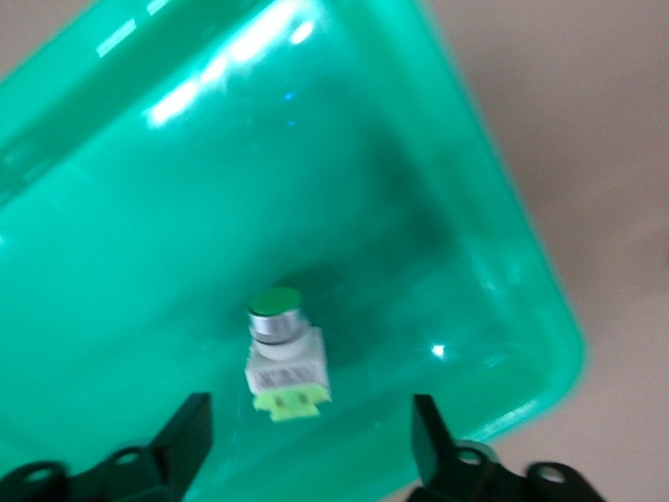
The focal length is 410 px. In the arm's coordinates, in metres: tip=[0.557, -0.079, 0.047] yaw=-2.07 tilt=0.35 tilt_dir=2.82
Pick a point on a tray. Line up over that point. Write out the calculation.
Tray: pixel (125, 209)
Where the gripper would land: (311, 372)
Error right in the image: about -0.077 m
Error up in the image: about 0.071 m
Image right, in the arm's axes = (cos(yaw), sin(yaw)) = (cos(-2.07), sin(-2.07)) = (-0.479, -0.878)
Image up, in the arm's axes = (-sin(yaw), cos(yaw)) = (0.878, -0.479)
Move = error right * image right + error up * image up = -0.077 * (-0.479, -0.878) + 0.071 * (0.878, -0.479) = (0.099, 0.034) m
Target = tip + move = (0.557, -0.079) + (0.099, 0.034) = (0.656, -0.045) m
Length of the move = sqrt(0.099^2 + 0.034^2) = 0.105 m
Lined up before the move (within 0.02 m)? 0.105 >= 0.02, so no
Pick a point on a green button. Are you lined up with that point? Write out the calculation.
Green button: pixel (284, 356)
Where the gripper would land: (311, 372)
Error right in the image: about -0.012 m
Error up in the image: about 0.007 m
Image right, in the arm's axes = (cos(yaw), sin(yaw)) = (cos(-2.07), sin(-2.07)) = (-0.479, -0.878)
Image up, in the arm's axes = (-sin(yaw), cos(yaw)) = (0.878, -0.479)
Move = error right * image right + error up * image up = -0.012 * (-0.479, -0.878) + 0.007 * (0.878, -0.479) = (0.012, 0.007) m
Target = tip + move = (0.557, -0.079) + (0.012, 0.007) = (0.569, -0.072) m
Length of the move = sqrt(0.012^2 + 0.007^2) = 0.014 m
Lined up (within 0.02 m)? 0.014 < 0.02, so yes
